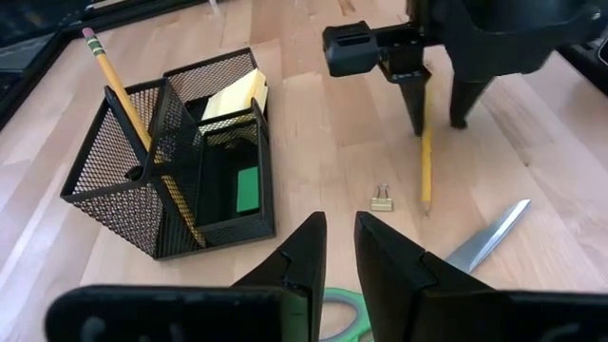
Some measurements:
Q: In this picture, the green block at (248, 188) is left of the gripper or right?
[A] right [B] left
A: B
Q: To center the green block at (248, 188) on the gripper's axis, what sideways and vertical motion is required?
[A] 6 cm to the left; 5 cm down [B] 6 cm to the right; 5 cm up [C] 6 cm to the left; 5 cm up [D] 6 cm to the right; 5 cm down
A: A
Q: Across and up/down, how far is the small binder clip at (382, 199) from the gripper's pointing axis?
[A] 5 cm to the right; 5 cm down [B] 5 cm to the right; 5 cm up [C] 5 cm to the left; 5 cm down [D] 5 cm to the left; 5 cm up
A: A
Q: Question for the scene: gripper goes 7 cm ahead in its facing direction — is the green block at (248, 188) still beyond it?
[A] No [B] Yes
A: B
